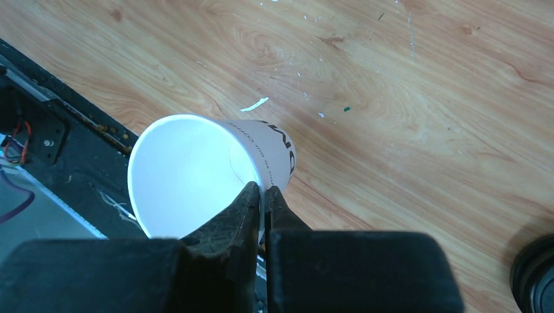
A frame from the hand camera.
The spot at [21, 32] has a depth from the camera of 38.8cm.
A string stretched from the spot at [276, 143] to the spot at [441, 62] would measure 17.8cm.
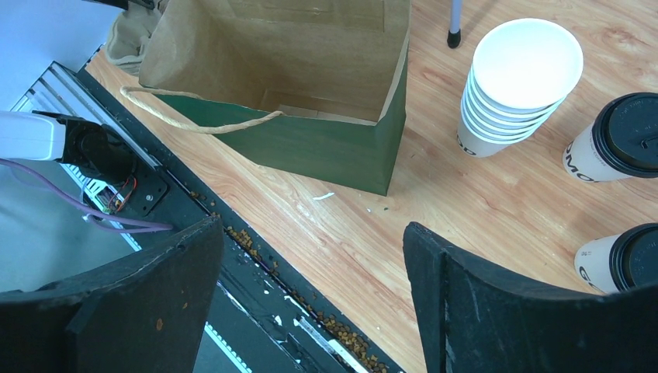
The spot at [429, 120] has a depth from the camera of 50.1cm.
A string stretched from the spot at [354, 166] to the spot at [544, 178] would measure 28.1cm.
